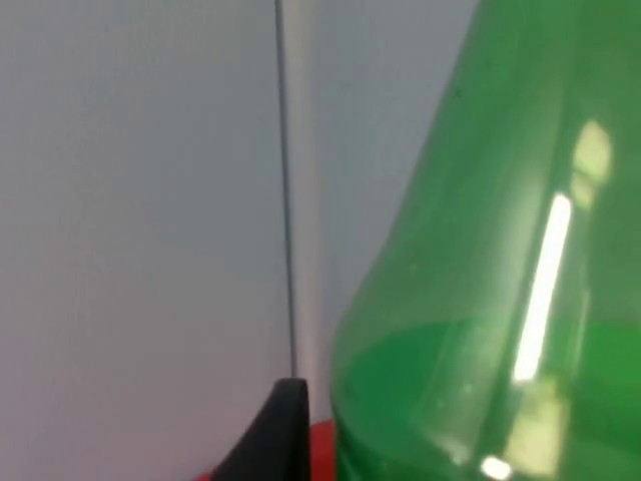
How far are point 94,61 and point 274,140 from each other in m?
0.074

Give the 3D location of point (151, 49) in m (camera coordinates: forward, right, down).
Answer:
(0.205, -0.057, -0.067)

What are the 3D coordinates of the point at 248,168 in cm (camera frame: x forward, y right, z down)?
(23.9, -2.9, -3.2)

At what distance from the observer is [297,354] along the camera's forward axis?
277 millimetres

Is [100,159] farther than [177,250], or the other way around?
[177,250]

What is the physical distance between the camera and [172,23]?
0.680 ft

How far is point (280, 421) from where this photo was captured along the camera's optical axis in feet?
0.317

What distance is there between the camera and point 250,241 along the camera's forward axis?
24.7 cm

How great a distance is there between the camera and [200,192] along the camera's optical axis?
0.227 metres

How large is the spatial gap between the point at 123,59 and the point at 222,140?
0.045m

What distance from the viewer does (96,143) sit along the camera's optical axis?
0.200 metres

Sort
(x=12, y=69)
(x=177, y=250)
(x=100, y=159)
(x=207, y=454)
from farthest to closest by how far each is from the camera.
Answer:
(x=207, y=454) → (x=177, y=250) → (x=100, y=159) → (x=12, y=69)

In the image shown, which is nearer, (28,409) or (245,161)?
(28,409)

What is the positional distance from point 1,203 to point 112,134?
40mm

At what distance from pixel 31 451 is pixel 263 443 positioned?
15.6 cm

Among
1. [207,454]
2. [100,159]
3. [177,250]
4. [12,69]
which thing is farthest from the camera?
[207,454]

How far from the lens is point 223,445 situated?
0.260 m

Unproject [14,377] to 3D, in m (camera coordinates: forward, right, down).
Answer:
(0.202, -0.101, 0.041)

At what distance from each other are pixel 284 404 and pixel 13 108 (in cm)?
13.5

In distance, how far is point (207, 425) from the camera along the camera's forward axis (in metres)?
0.254

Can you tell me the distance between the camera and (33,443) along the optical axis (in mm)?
211

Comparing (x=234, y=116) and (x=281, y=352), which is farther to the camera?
(x=281, y=352)
